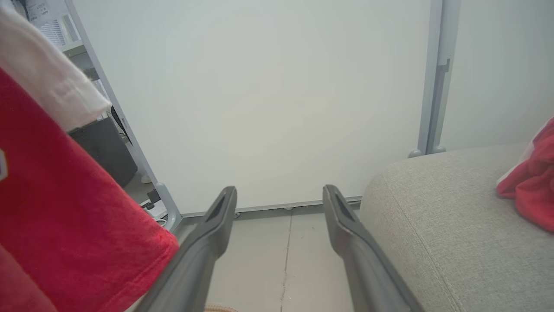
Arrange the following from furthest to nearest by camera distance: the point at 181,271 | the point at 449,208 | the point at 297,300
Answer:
the point at 297,300 > the point at 449,208 > the point at 181,271

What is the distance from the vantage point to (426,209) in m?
0.286

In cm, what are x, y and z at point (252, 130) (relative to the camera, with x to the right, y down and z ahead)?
(-7.0, -7.9, 66.9)

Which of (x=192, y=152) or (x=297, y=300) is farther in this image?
(x=192, y=152)

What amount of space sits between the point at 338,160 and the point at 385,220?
377 mm

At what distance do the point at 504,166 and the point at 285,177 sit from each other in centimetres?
54.1

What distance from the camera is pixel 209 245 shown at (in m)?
0.074

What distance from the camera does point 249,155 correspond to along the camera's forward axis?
2.335 feet

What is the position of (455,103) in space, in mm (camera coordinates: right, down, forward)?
(509, -148, 579)

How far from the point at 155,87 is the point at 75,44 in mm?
226

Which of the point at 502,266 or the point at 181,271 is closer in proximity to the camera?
the point at 181,271

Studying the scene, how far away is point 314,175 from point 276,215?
0.761 feet

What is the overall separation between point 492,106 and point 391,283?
79.1 cm

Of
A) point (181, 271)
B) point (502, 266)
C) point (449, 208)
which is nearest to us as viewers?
point (181, 271)

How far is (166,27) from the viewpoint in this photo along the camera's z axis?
544 millimetres

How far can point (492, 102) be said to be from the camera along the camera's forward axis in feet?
1.841

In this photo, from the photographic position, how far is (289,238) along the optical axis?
70.7cm

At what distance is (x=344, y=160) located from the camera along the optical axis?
2.284 feet

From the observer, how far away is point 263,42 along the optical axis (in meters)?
0.547

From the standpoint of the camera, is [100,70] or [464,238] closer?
[464,238]

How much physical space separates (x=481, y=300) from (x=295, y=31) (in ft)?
1.907

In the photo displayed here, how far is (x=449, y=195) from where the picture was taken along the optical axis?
0.286m

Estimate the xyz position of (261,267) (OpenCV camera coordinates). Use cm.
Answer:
(-3.9, 33.3, 63.1)
